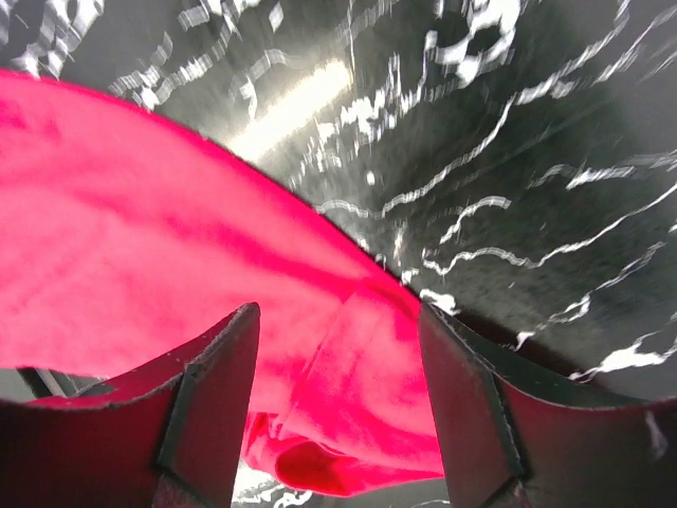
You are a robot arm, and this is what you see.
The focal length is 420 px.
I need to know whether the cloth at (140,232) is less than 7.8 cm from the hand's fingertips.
no
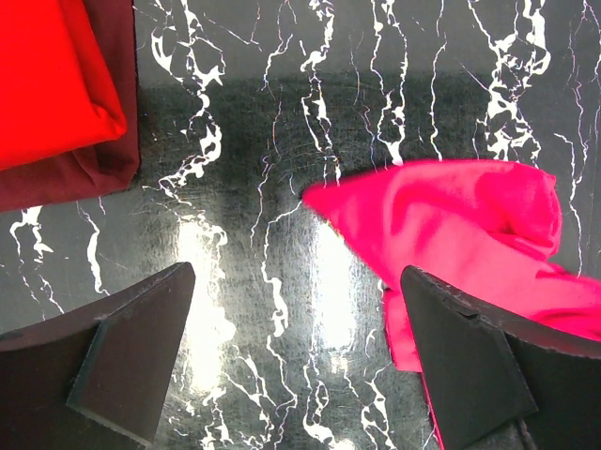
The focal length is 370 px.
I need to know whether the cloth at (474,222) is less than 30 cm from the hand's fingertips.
yes
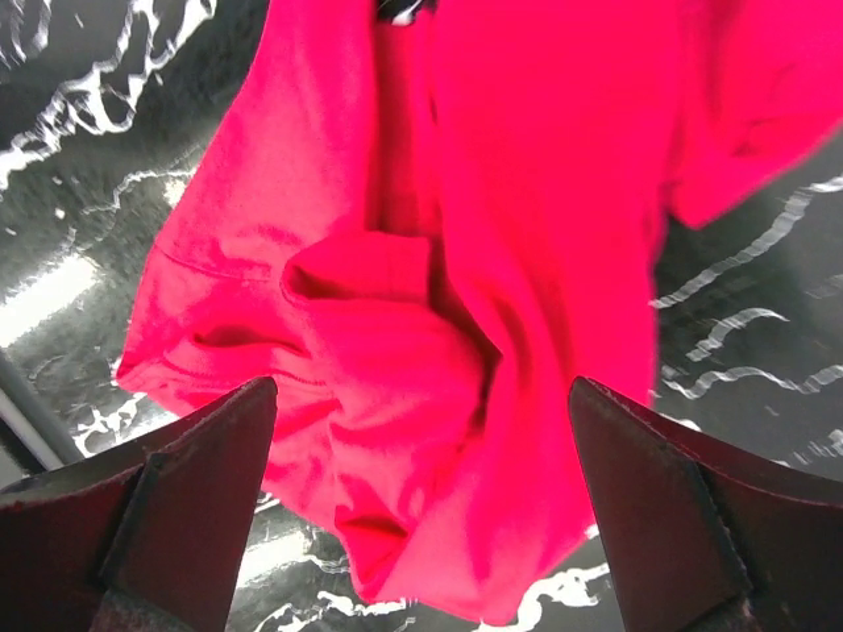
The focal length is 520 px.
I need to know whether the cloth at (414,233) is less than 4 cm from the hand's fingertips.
no
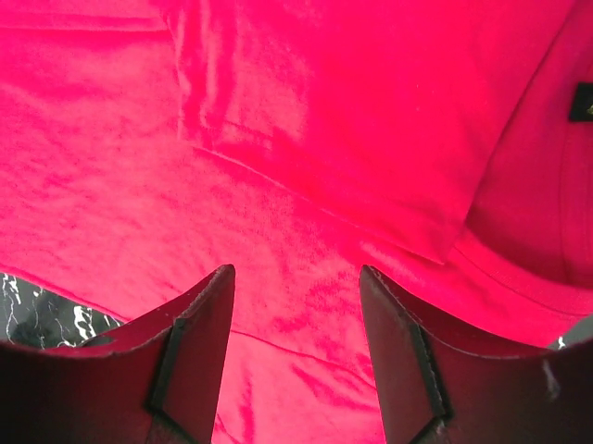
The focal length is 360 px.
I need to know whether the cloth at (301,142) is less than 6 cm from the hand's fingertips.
no
